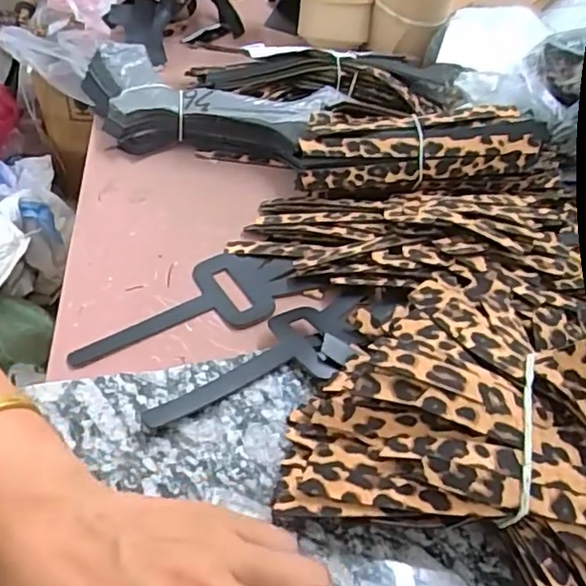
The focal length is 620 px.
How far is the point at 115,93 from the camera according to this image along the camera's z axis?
1.597 feet

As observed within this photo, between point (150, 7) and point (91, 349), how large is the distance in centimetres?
37.1

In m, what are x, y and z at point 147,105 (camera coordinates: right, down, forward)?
(-0.113, -0.145, 0.478)

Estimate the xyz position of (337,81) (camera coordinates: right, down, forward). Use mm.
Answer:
(38, -179, 523)

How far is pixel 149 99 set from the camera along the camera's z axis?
479 millimetres

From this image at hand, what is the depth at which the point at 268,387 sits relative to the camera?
1.164 feet

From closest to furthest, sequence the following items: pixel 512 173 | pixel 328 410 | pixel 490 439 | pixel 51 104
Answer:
pixel 490 439 < pixel 328 410 < pixel 512 173 < pixel 51 104

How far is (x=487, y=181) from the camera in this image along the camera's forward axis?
1.532ft

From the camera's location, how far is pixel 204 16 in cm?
63.6

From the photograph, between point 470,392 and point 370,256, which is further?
point 370,256

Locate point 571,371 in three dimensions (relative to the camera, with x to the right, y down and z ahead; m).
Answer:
(0.128, 0.036, 0.284)

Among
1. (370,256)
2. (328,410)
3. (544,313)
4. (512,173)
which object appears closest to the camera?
(328,410)

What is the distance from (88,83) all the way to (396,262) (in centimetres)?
29.8

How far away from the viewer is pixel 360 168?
1.459 feet

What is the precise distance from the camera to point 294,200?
46.4cm

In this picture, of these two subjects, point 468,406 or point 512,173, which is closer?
point 468,406

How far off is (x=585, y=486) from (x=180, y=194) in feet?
1.09

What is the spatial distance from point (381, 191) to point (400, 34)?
0.686 ft

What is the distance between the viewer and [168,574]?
0.679ft

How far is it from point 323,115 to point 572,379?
0.866 feet

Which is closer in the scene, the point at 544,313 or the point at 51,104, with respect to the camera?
the point at 544,313

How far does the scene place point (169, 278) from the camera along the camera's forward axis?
0.42m

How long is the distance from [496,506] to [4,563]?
200 millimetres
